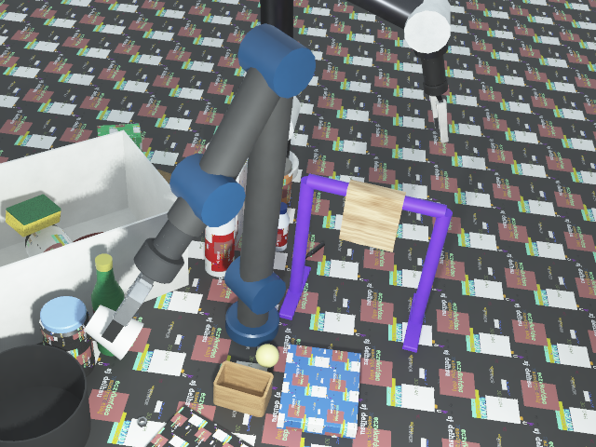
> Which is farther away in this picture, the jar near [68, 330] or the point at [318, 88]?
The point at [318, 88] sits farther back.
> Estimate the camera's range to the box near [320, 391]. In m, please.
Estimated at 1.43 m.
> The jar near [68, 330] from the cup near [120, 340], distance, in m?
That's roughly 0.14 m.
